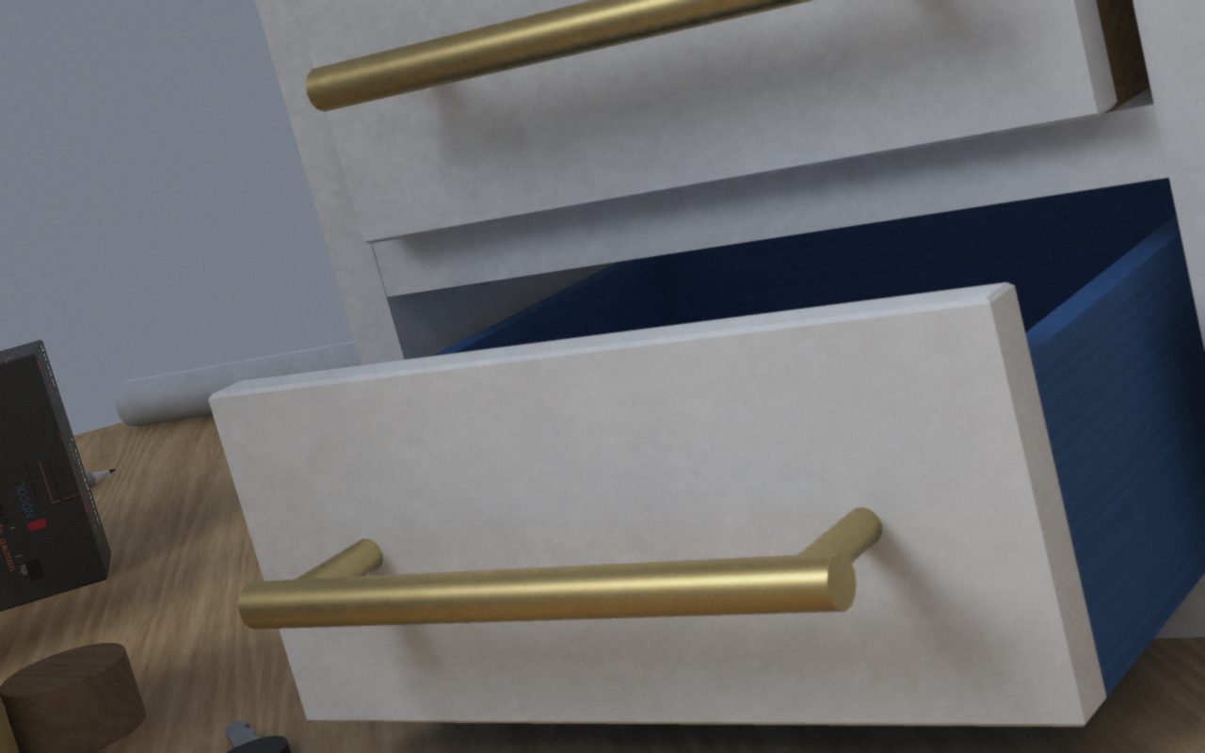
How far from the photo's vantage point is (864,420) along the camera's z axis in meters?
0.408

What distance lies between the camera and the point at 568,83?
0.507 metres

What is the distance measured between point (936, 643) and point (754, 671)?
0.045 m

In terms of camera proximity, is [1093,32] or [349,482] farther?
[349,482]

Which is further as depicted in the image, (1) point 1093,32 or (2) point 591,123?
(2) point 591,123

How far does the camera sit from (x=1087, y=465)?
0.421 m

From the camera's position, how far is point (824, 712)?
436 millimetres

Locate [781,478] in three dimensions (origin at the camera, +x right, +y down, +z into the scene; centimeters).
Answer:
(3.6, 2.1, 42.3)

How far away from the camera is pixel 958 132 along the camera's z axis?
45.5 cm

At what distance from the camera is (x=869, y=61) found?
462 mm

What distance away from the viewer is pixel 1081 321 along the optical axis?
425mm

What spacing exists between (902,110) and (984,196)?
2.8 centimetres

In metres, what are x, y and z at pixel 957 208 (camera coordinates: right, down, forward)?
(0.081, -0.038, 0.474)

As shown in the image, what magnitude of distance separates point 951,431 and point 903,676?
0.056m

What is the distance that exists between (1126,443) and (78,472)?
484 mm

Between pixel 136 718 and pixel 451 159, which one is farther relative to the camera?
pixel 136 718

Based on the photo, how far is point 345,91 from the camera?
1.638 feet
